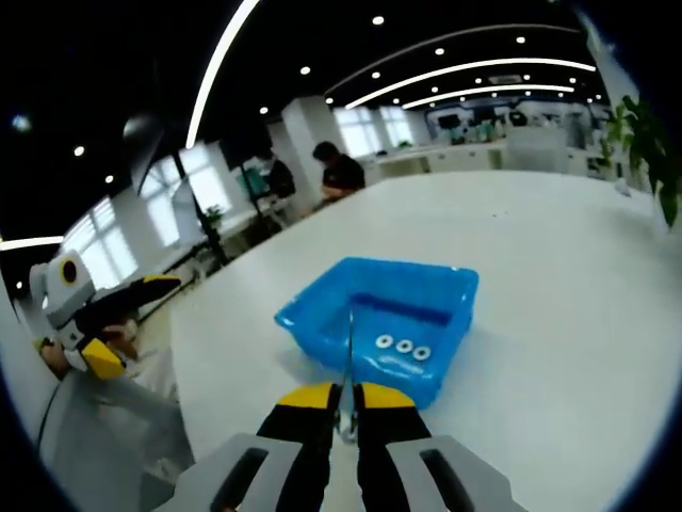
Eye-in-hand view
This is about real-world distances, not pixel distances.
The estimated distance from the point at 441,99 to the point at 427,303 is 5.968 meters.
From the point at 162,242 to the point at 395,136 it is 5.650 meters.
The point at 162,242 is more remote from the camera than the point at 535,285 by 2.474 meters.
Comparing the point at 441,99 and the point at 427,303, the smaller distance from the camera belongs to the point at 427,303.
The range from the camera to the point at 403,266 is 0.225 meters.
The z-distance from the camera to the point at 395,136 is 4.940 meters.
